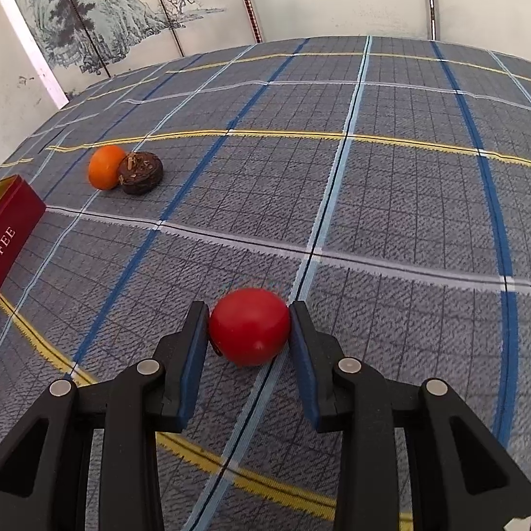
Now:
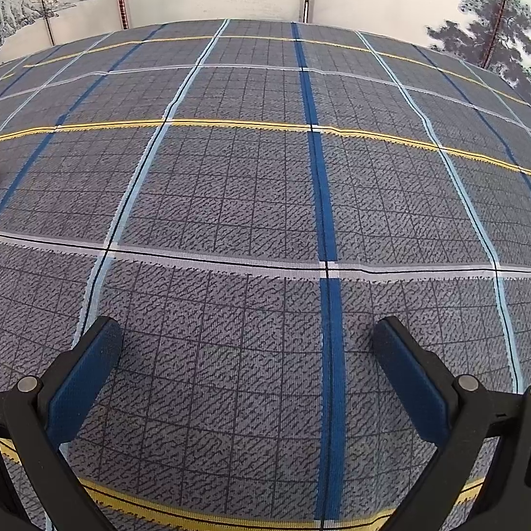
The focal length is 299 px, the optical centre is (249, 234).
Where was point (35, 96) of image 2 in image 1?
[191, 100]
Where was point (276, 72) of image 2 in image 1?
[434, 94]
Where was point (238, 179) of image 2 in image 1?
[427, 197]
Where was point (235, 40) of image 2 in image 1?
[386, 58]
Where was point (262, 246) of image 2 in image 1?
[454, 260]
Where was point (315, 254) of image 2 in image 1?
[496, 270]
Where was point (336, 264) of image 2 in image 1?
[512, 279]
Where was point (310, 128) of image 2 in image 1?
[478, 152]
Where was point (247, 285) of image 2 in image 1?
[444, 295]
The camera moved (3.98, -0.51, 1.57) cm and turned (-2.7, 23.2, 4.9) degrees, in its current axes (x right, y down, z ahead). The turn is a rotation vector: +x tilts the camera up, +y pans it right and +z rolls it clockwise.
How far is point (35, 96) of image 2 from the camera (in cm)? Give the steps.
In image 1: (191, 100)
Lens distortion: too large to triangulate
Estimated depth ≈ 25.3 cm
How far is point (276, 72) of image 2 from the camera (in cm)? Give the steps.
In image 1: (434, 94)
Lens distortion: too large to triangulate
Estimated depth ≈ 24.9 cm
